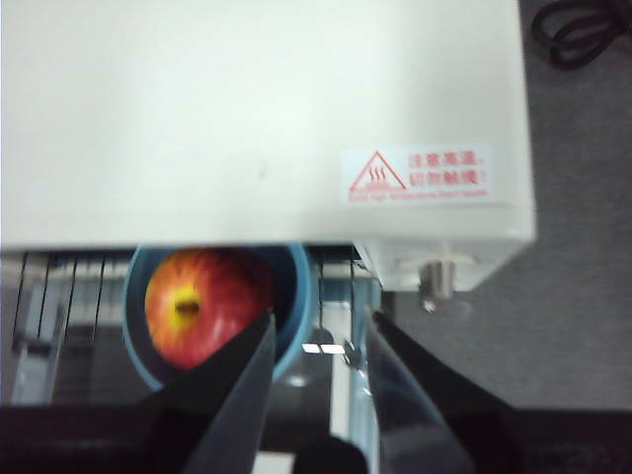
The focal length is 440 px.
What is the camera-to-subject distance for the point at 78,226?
0.194 metres

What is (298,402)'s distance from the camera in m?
0.360

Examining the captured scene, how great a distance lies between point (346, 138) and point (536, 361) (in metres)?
0.255

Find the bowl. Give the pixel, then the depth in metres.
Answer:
[297,286], 0.254 metres

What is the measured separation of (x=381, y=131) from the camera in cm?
17.8

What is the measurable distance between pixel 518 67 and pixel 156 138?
0.503 feet

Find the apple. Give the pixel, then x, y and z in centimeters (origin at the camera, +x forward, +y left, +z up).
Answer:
(202,307), at (24.2, 6.6, -3.9)

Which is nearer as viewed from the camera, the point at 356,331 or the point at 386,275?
the point at 386,275

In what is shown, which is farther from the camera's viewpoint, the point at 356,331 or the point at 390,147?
the point at 356,331

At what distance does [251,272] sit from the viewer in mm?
253

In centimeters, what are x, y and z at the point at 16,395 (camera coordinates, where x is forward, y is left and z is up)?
(40.3, 27.9, -14.5)

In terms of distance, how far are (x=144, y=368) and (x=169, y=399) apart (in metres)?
0.190

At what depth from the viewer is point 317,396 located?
35.8 centimetres

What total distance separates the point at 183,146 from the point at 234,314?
0.096 m

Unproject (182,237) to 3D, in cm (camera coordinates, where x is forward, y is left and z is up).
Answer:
(18.5, 5.9, -0.1)

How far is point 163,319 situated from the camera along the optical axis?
0.246 m

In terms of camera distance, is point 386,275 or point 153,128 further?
point 386,275

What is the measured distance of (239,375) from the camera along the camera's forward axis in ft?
0.297

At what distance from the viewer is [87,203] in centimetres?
19.6
